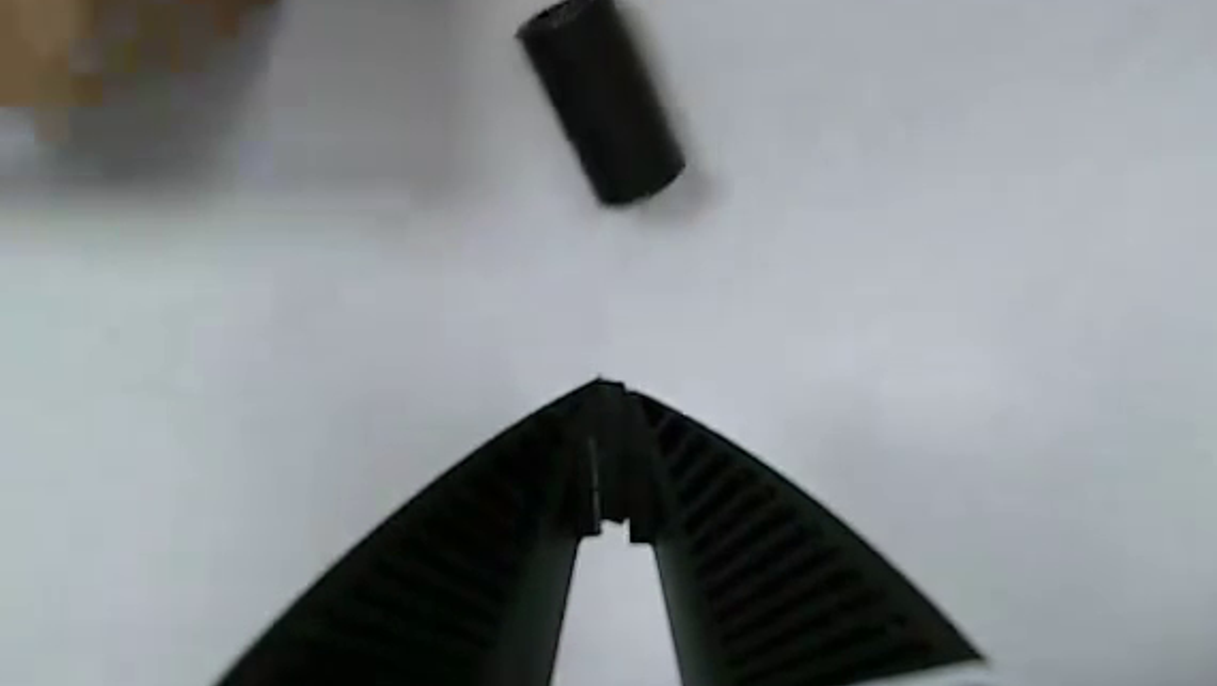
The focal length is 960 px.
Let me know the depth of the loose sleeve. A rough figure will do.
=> Roughly 17 centimetres from the viewpoint.
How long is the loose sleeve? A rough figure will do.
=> Probably 4 centimetres.
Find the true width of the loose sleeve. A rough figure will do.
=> It's about 2 centimetres across.
